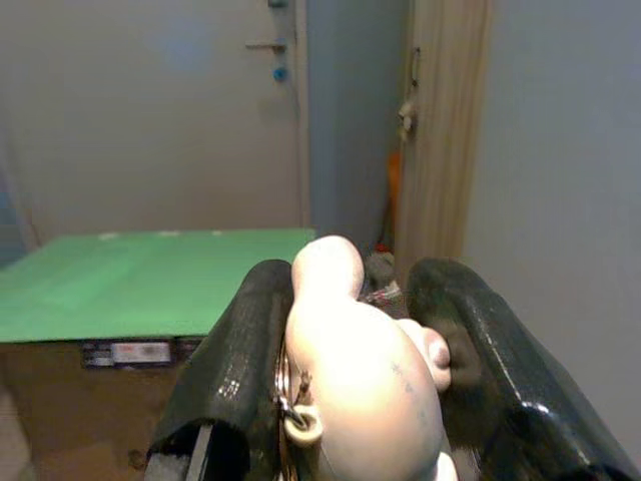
(1) Which has the lower depth value, point (302, 461) or point (157, 243)? Answer in a sentence.
Solution: In this photo, of point (302, 461) and point (157, 243), the one closer to the camera is point (302, 461).
(2) how far apart point (479, 89) and point (564, 113)
Answer in a sentence.
Solution: The segment joining point (479, 89) and point (564, 113) has a length of 8 inches.
(3) What depth does the camera see point (154, 235) at? Tell me briefly.
Solution: The picture puts point (154, 235) at a depth of 37 inches.
